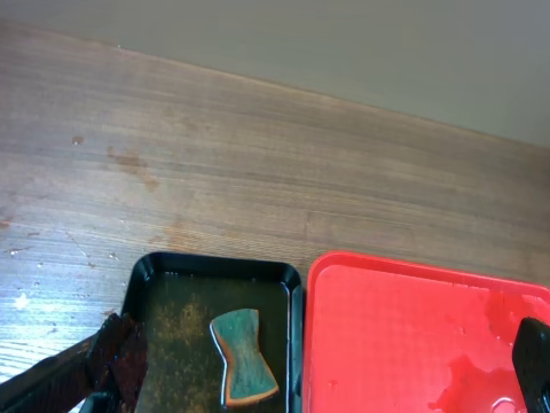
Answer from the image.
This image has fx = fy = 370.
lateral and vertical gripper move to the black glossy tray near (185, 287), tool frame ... left: 16.9 cm, down: 20.3 cm
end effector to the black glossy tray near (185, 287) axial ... 27.8 cm
